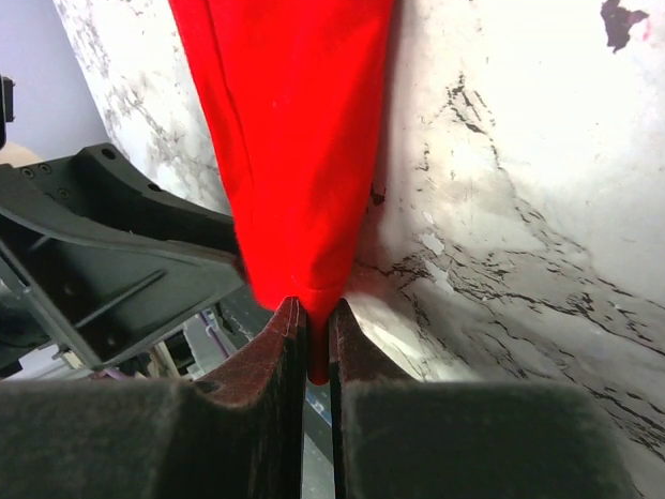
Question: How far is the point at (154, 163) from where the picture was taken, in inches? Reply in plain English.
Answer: Seen from the camera, the point at (154, 163) lies at a depth of 16.0 inches.

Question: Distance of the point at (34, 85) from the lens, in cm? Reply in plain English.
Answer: The point at (34, 85) appears at a camera distance of 56.8 centimeters.

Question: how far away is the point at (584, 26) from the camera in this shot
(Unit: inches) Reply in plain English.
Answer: The distance from the camera to the point at (584, 26) is 2.7 inches.

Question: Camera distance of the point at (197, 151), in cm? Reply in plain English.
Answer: The distance from the camera to the point at (197, 151) is 27.5 centimeters.

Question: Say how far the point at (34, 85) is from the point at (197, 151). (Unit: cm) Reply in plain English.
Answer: The distance of the point at (34, 85) from the point at (197, 151) is about 45.8 centimeters.

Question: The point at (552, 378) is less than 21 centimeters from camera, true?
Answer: yes

